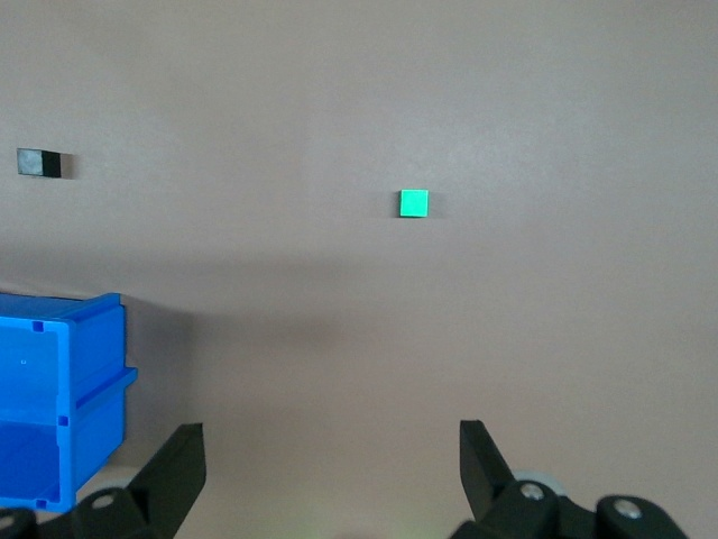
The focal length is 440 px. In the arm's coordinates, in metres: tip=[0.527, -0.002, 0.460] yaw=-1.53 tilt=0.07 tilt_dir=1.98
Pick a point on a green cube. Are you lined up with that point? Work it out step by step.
Green cube: pixel (415, 199)
Spot straight below the gripper: (372, 266)
Error right in the picture ≈ 0.058 m
Error up in the picture ≈ 0.094 m
Picture right, in the arm's axes = (cos(yaw), sin(yaw)) = (cos(-1.53), sin(-1.53)) = (0.041, -0.999)
Picture up, in the arm's axes = (-sin(yaw), cos(yaw)) = (0.999, 0.041)
Move = error right × picture right + error up × picture up = 0.058 × (0.041, -0.999) + 0.094 × (0.999, 0.041) = (0.096, -0.054) m
Target = tip + move = (0.527, -0.002) + (0.096, -0.054) = (0.623, -0.056) m
Distance to move = √(0.096² + (-0.054)²) = 0.110 m
Lined up (within 0.02 m)? 0.110 ≥ 0.02, so no
